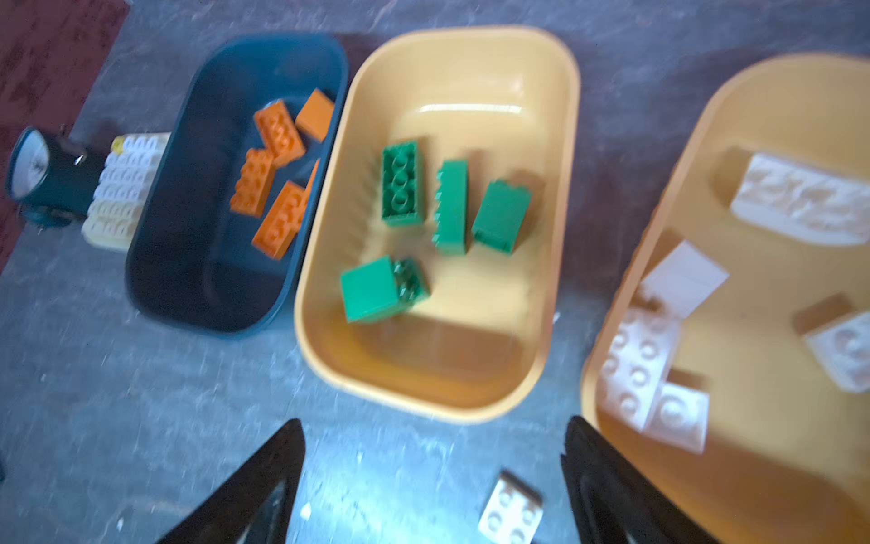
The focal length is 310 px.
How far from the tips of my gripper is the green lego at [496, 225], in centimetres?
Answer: 15.3 cm
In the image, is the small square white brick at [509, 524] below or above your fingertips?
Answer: below
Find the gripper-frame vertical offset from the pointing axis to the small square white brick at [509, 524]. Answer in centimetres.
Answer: 14.3 cm down
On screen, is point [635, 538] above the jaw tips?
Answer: no
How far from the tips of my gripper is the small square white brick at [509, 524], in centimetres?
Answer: 15.8 cm
